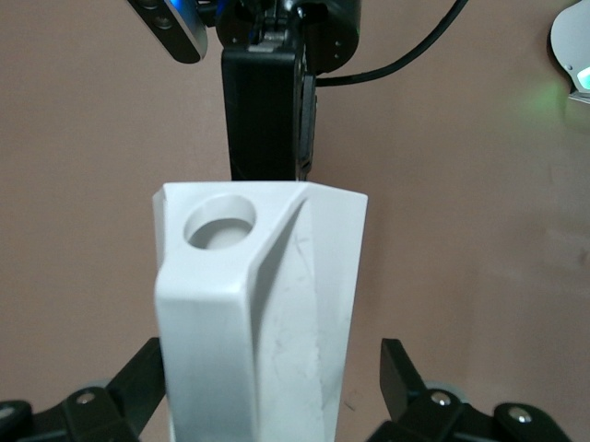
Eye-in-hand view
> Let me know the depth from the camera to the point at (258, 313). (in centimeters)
10.0 centimeters
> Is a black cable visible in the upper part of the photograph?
Yes, it is visible.
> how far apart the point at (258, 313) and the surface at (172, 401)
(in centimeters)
3.5 centimeters
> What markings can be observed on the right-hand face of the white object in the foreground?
The face bears faint grey scuffs and scratch-like marks.
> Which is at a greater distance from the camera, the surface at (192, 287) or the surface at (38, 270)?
the surface at (38, 270)
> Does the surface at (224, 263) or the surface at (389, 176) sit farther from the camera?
the surface at (389, 176)
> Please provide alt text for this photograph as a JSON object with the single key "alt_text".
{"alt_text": "A white angular object with a round recess in its top, seen between two black gripper fingers, with black equipment behind it against a brownish surface."}
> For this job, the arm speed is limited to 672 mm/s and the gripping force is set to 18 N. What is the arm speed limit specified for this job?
672 mm/s
